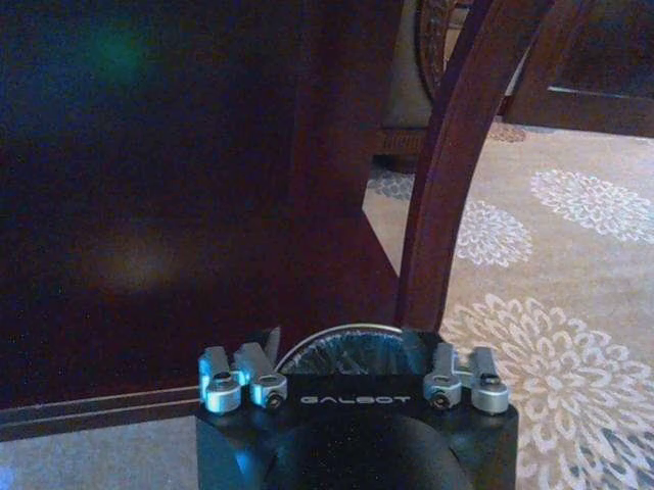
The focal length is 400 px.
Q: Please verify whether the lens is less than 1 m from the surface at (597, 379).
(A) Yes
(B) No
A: (A)
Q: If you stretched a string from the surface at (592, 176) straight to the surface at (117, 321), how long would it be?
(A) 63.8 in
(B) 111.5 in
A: (A)
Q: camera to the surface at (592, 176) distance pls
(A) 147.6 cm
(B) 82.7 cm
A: (A)
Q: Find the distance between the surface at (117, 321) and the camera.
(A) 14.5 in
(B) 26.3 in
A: (B)
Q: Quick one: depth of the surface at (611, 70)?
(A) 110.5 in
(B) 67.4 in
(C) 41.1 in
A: (B)
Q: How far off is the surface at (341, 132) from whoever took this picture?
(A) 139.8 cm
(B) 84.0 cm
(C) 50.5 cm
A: (B)
